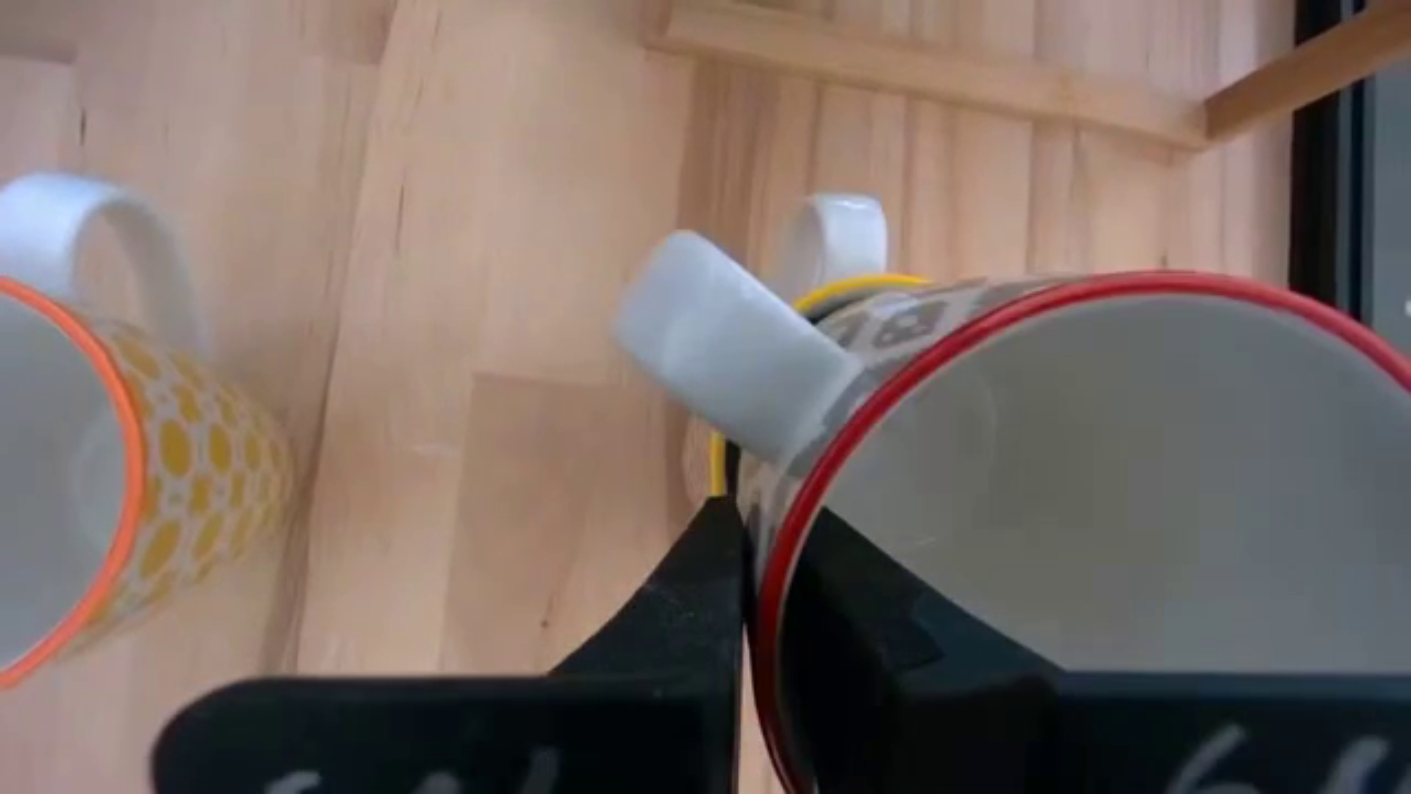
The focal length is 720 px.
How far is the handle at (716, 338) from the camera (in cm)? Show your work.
Actual size ≈ 2.6 cm
Endpoints: (639, 277), (819, 419)
Size in pixels = √((819 − 639)² + (419 − 277)²) = 229 px
Depth = focal length × actual size ÷ size in pixels = 720 × 2.6 ÷ 229 = 8.2 cm
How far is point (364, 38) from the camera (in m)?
0.247
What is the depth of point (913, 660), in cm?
6.1
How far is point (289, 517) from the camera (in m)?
0.231
